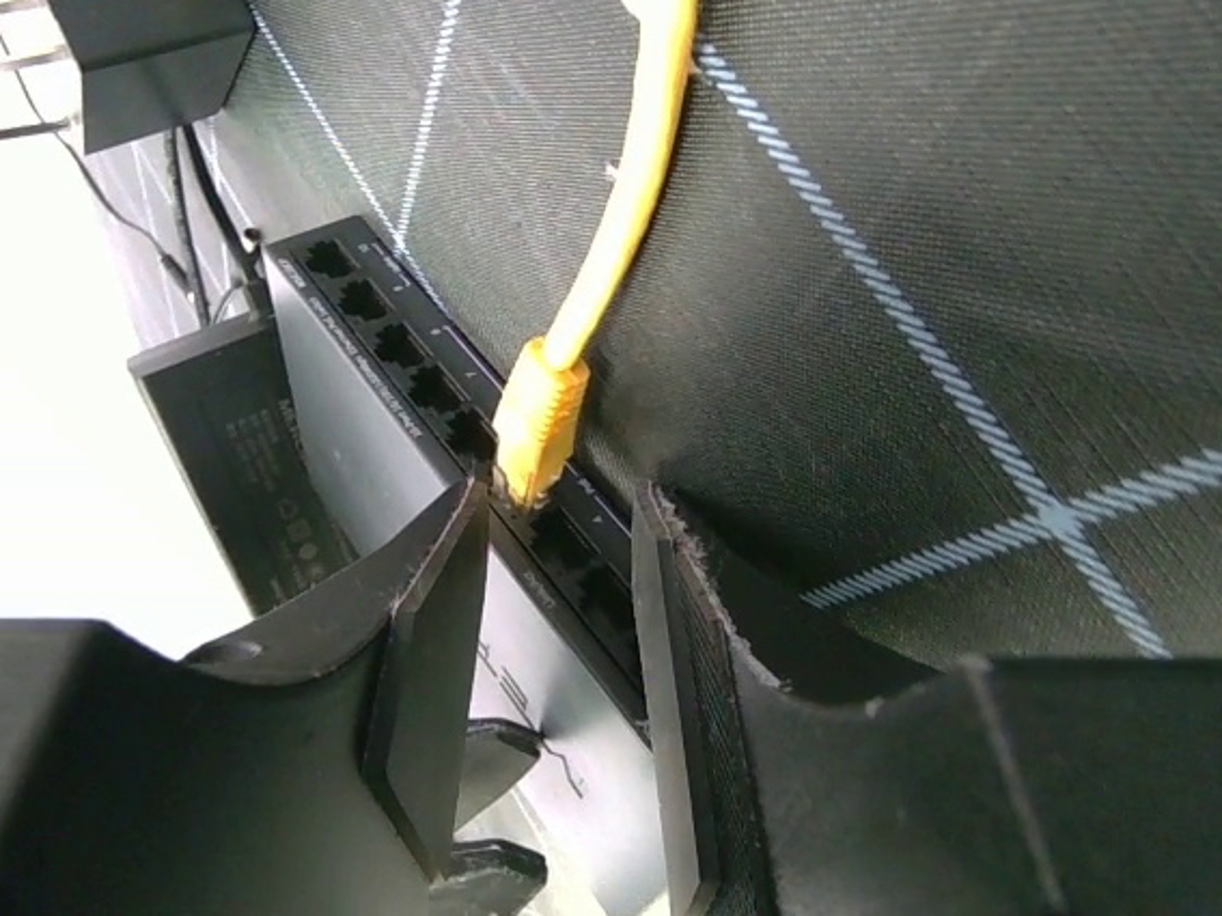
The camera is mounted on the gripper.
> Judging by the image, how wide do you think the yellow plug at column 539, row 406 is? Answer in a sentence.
To grasp the yellow plug at column 539, row 406, the gripper must open about 1.5 centimetres.
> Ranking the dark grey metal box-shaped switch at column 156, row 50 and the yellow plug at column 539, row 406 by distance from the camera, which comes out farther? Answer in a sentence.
Looking at the dark grey metal box-shaped switch at column 156, row 50 and the yellow plug at column 539, row 406, the one further back is the dark grey metal box-shaped switch.
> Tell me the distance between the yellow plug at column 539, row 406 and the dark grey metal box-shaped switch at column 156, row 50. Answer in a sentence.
The Euclidean distance from the yellow plug at column 539, row 406 to the dark grey metal box-shaped switch at column 156, row 50 measures 13.6 centimetres.
